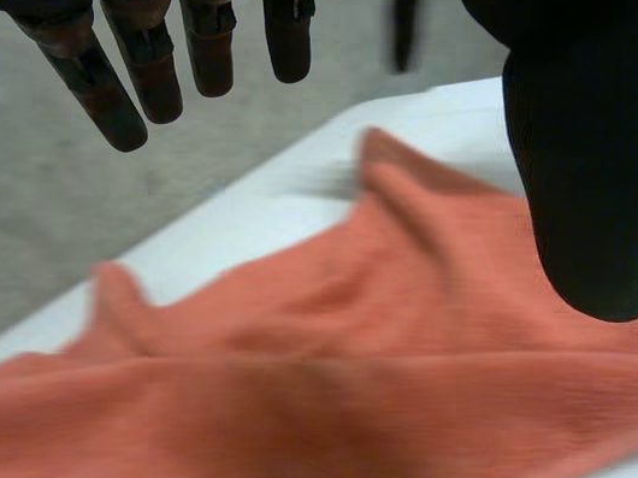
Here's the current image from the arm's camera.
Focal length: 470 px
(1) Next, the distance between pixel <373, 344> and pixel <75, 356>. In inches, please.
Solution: Close to 10.6 inches.
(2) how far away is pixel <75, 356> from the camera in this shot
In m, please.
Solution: The camera is 0.401 metres from pixel <75, 356>.
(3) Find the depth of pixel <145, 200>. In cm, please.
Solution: Around 69.0 centimetres.
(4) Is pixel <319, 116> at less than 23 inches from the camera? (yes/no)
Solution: No.
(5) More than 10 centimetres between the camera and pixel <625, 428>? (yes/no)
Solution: Yes.
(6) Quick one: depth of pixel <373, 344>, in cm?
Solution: It's 30.3 centimetres away.
